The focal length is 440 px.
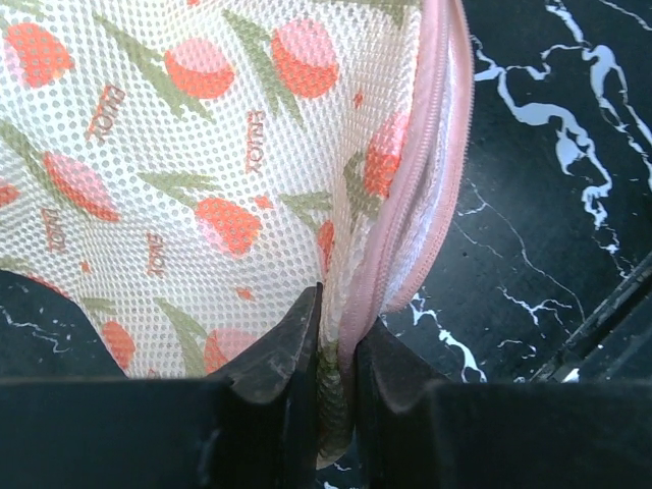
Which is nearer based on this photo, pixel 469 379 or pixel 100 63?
pixel 100 63

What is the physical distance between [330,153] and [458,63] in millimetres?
49

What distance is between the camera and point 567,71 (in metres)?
0.225

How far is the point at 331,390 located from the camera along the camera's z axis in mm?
107

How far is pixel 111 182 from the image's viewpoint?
15.2cm

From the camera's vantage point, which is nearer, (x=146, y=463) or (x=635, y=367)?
(x=146, y=463)

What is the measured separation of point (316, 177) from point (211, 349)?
7.2 cm

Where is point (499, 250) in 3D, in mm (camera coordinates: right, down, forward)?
(91, 3, 228)

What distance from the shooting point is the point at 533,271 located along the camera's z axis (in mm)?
231

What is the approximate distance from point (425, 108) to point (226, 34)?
0.087m

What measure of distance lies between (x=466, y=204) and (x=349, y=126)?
110mm

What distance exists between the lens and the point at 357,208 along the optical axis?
0.115 meters

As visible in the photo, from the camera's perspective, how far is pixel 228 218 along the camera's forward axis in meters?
0.154

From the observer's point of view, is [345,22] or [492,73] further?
[492,73]

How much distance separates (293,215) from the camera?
0.151 metres

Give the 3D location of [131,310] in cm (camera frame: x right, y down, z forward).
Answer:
(-7.3, 2.5, 16.8)

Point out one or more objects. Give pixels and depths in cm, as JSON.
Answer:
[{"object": "bag", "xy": [173, 153], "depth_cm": 15.5}]

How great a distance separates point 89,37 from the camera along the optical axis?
0.148m
